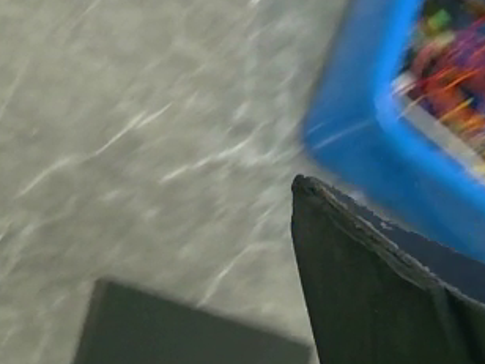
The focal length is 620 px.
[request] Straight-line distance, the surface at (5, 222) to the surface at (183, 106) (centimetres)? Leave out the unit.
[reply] 15.8
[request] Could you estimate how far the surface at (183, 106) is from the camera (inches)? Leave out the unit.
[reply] 18.1
